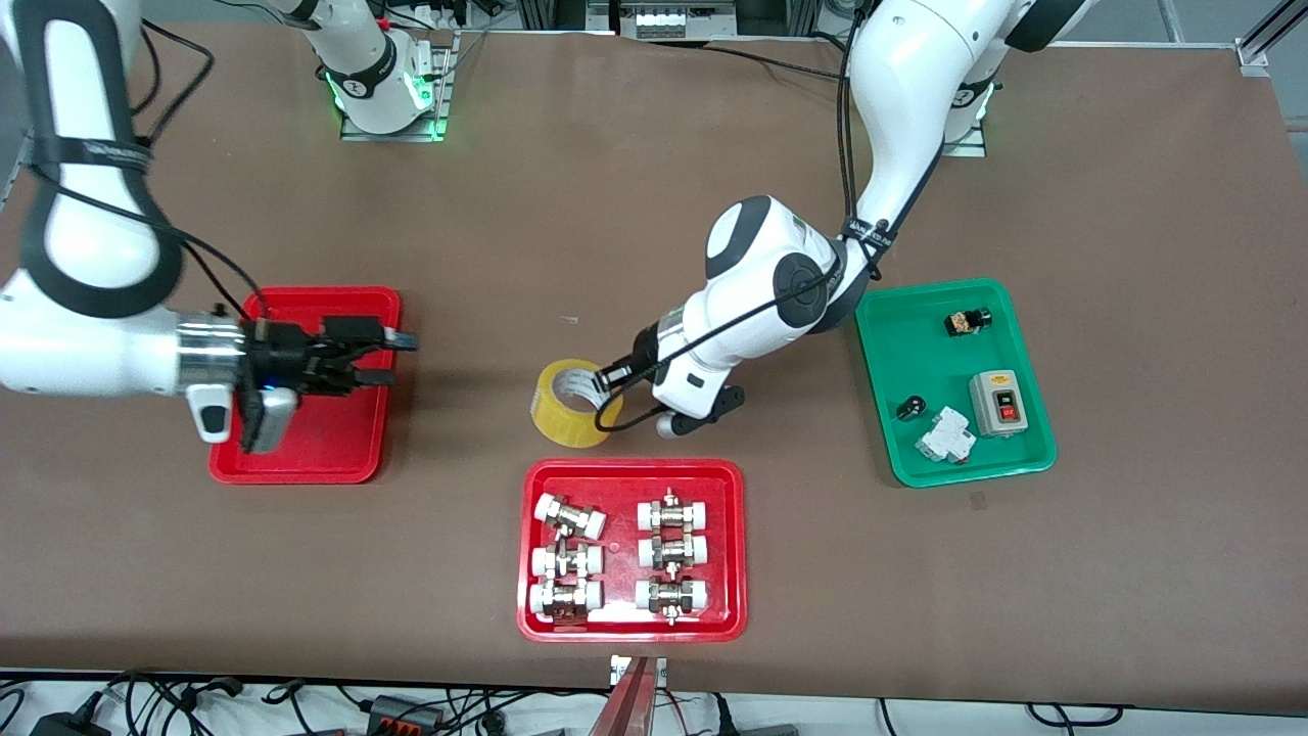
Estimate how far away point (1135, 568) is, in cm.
101.3
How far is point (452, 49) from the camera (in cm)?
133.3
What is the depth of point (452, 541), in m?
1.03
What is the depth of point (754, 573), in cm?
100.9
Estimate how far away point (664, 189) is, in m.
1.23
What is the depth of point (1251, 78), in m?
1.32
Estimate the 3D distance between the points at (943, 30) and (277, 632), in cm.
113.8
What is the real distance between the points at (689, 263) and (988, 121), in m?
0.65
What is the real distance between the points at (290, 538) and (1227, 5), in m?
3.41
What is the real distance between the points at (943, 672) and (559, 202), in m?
0.99
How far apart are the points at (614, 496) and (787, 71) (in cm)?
89.3
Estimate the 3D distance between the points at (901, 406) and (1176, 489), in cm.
44.5
